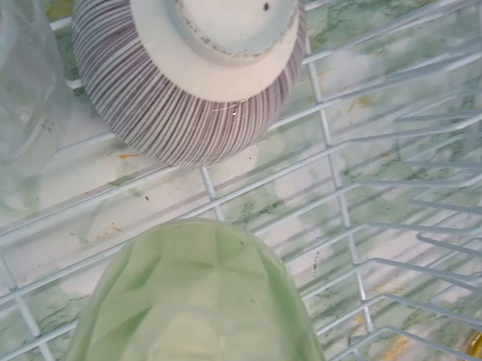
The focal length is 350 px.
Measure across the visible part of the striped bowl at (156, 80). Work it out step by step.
Actual span ≈ 9.8 cm
Edge pixels: (76, 55), (305, 55)
Span in pixels = 305 - 76 = 229 px
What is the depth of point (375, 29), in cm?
23.8
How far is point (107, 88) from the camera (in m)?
0.140
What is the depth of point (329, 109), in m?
0.236
